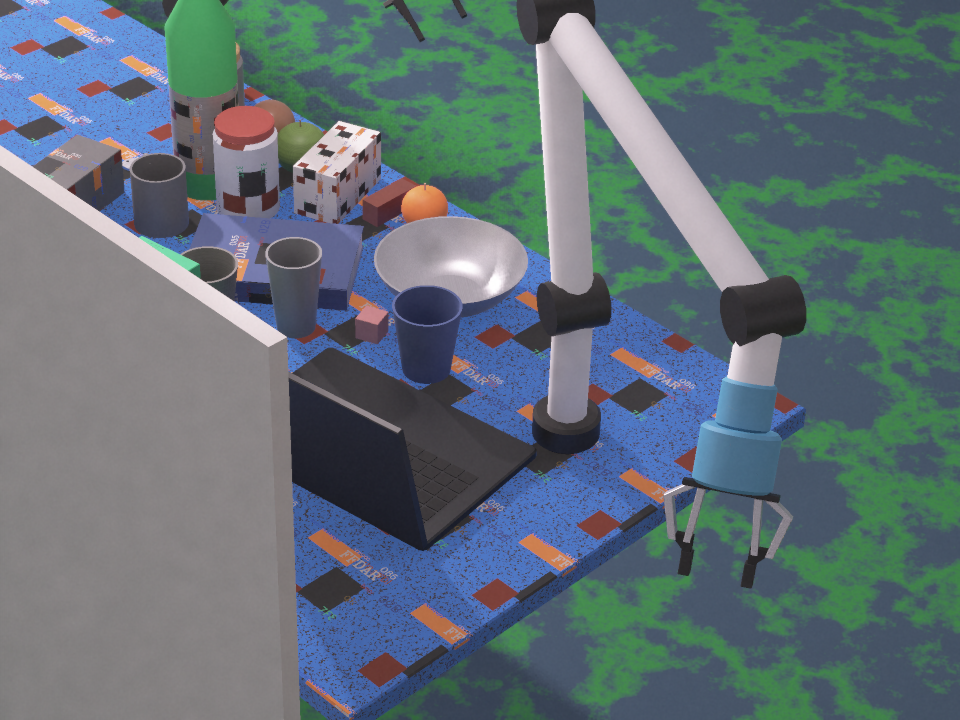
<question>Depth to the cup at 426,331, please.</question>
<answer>About 2.51 m</answer>
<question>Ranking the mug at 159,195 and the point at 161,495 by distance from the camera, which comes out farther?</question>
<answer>The mug at 159,195</answer>
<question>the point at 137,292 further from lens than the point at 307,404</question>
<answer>No</answer>
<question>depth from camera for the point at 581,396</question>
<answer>About 2.44 m</answer>
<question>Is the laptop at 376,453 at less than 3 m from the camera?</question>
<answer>Yes</answer>
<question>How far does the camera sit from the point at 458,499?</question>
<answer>About 2.39 m</answer>
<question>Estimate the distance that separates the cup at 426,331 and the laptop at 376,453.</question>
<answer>About 0.30 m</answer>
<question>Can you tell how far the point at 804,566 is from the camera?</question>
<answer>About 3.42 m</answer>
